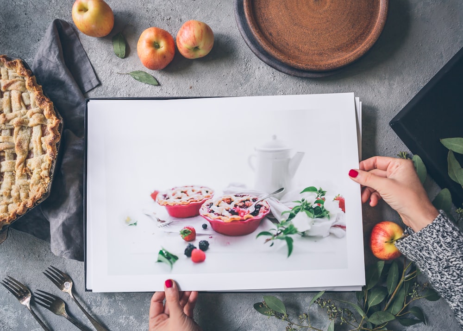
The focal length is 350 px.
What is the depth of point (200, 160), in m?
0.627
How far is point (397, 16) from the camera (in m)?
0.640
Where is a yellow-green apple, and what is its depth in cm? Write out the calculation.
Location: (155, 48)
Edges: (153, 26), (157, 69)
Size in pixels = √((157 - 153)² + (69 - 26)²) = 43 px
Physical size ≈ 7.5 cm
Depth = focal length · physical size / size in pixels = 350 · 7.5 / 43 = 61.0 cm
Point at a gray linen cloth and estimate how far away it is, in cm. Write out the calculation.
Location: (69, 168)
Edges: (60, 255), (65, 23)
Size in pixels = √((65 - 60)² + (255 - 23)²) = 232 px
Physical size ≈ 41.4 cm
Depth = focal length · physical size / size in pixels = 350 · 41.4 / 232 = 62.5 cm
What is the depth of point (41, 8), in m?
0.645
